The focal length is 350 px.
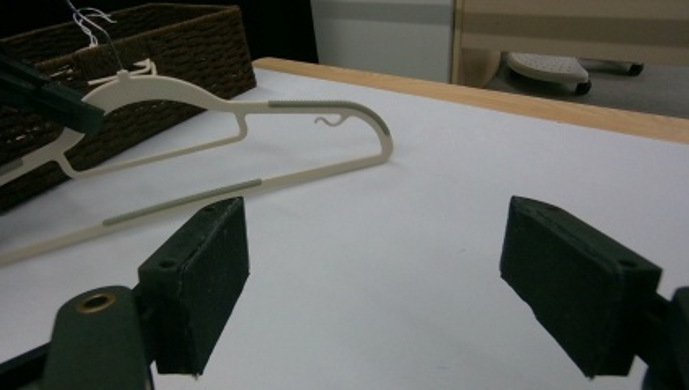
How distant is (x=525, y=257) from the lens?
0.296 feet

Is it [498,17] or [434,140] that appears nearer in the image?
[434,140]

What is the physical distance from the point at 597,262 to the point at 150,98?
1.054 ft

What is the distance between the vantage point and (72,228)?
341 millimetres

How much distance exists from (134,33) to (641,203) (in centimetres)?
76.2

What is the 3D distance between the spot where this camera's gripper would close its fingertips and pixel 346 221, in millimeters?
186

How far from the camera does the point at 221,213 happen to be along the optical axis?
0.088 m

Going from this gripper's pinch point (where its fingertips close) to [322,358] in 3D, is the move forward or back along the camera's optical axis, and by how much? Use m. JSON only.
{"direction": "forward", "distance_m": 0.097}

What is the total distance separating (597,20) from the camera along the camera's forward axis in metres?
1.121

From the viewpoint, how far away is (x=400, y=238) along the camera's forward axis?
27.6cm

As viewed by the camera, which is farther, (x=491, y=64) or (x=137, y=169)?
(x=491, y=64)

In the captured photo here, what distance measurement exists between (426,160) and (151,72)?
0.355 meters

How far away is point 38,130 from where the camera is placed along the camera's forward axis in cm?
37.5

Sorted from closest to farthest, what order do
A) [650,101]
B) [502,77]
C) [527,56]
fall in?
[650,101] < [527,56] < [502,77]

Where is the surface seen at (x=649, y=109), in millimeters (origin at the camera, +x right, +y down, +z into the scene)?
(1255, -349, 1442)

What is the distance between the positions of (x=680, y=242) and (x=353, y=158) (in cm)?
26.6

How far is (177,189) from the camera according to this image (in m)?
0.371

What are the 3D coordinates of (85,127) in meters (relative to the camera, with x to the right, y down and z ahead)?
(-0.200, -0.052, 0.272)

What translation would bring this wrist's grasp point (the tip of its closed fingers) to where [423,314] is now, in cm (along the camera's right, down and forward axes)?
(4.1, 6.9, 11.0)

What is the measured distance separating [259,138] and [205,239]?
14.68 inches

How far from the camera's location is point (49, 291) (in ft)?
0.913

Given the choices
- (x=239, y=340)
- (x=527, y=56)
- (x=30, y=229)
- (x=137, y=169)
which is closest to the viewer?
(x=239, y=340)

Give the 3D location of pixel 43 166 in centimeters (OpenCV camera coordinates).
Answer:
(-33.2, -3.1, 38.7)

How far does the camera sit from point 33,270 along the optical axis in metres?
0.301

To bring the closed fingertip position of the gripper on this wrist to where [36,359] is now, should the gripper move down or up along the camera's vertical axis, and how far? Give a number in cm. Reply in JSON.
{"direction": "down", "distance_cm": 2.1}

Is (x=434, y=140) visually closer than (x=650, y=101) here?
Yes

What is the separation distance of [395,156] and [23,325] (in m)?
0.335
